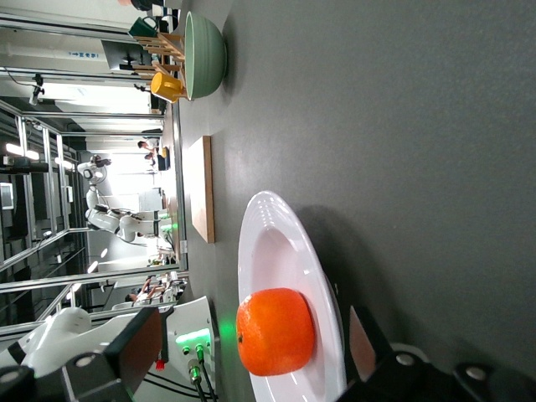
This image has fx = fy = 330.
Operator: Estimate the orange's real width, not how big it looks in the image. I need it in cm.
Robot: 5.8 centimeters
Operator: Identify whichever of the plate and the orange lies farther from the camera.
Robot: the plate
